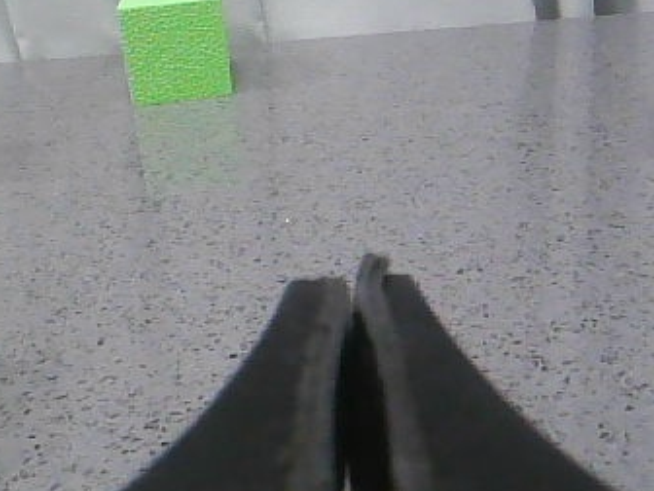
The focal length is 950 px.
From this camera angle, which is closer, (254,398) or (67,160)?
(254,398)

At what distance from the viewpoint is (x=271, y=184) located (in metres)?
0.44

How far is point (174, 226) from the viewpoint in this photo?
40.7cm

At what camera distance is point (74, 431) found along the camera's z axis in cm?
28.9

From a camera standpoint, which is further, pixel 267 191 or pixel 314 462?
pixel 267 191

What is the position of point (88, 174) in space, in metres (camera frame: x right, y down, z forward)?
(-0.118, -0.035, 0.475)

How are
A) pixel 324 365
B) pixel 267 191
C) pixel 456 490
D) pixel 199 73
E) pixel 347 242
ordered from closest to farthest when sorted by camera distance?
pixel 456 490 → pixel 324 365 → pixel 347 242 → pixel 267 191 → pixel 199 73

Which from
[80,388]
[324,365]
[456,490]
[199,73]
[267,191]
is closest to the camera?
[456,490]

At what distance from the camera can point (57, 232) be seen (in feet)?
1.36

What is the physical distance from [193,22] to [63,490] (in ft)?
1.13

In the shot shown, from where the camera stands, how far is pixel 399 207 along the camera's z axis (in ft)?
1.32

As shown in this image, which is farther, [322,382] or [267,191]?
[267,191]

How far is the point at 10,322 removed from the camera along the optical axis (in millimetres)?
350

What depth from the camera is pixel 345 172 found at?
44.5 centimetres

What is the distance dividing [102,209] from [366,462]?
1.148 feet

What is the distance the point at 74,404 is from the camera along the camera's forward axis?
30.1cm

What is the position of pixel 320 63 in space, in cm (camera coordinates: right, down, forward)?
(-0.5, -12.0, 62.5)

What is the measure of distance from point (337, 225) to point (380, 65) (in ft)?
0.79

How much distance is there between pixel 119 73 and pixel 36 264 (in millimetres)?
286

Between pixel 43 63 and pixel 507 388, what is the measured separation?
0.51 meters

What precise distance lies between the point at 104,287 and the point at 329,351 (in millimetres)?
278

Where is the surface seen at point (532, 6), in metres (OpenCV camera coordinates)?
(0.149, -0.172, 0.675)

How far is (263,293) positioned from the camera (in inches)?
13.73
